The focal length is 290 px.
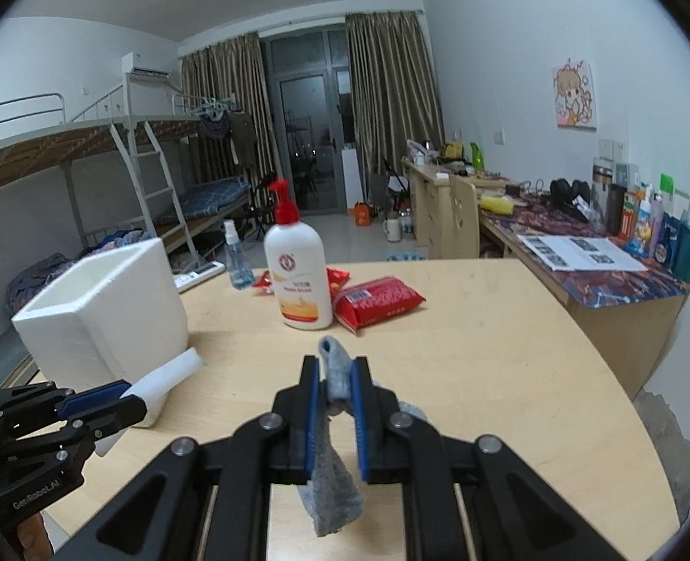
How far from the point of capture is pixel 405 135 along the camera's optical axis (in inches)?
126.31

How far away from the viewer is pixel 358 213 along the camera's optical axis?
3.238 metres

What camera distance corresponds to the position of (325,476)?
10.6cm

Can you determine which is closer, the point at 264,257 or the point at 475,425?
the point at 475,425

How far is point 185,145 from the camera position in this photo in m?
3.355

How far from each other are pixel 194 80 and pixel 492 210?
4.183 meters

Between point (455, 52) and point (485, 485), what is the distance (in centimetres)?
313.6

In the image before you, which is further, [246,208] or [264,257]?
[246,208]

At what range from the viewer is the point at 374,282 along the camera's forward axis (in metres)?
0.429

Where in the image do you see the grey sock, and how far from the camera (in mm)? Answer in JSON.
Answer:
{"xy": [334, 470], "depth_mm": 110}

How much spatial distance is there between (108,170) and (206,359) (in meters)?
3.033

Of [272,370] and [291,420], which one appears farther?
[272,370]

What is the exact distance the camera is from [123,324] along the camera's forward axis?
230 mm

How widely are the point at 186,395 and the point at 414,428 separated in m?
0.315

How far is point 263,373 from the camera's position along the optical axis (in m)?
0.326

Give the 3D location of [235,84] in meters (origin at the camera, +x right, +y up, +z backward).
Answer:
(-1.382, 2.561, -2.980)

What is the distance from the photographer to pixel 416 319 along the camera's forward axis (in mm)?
398

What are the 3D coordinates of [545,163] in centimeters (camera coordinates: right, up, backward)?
(104.0, 61.1, -116.6)
